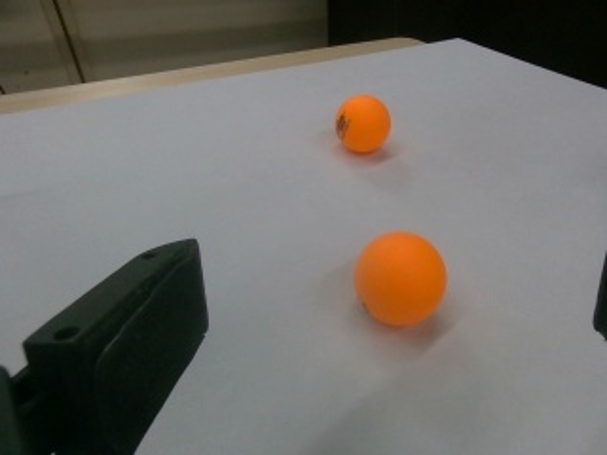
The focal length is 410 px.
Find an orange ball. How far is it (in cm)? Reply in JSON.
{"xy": [401, 273], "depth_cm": 16.3}
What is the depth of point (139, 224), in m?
0.223
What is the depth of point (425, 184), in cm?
27.8
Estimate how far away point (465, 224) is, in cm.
24.8
